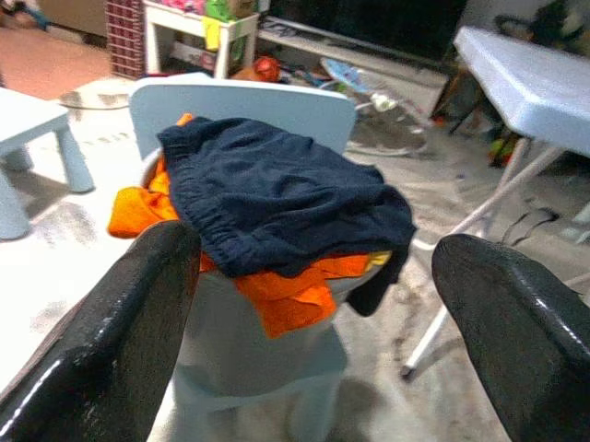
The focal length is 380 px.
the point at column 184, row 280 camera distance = 8.7 cm
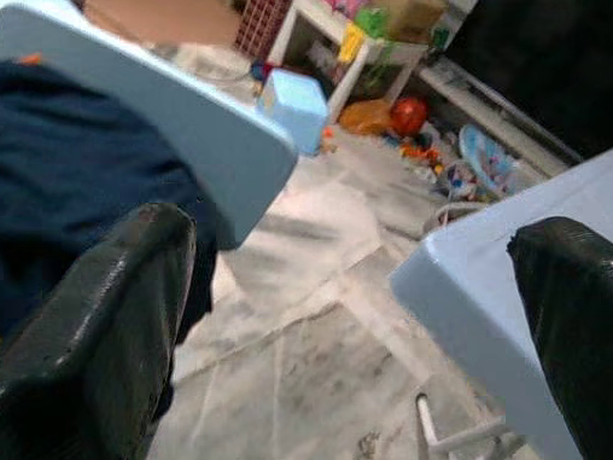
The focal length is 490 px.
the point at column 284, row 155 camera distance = 55.3 cm
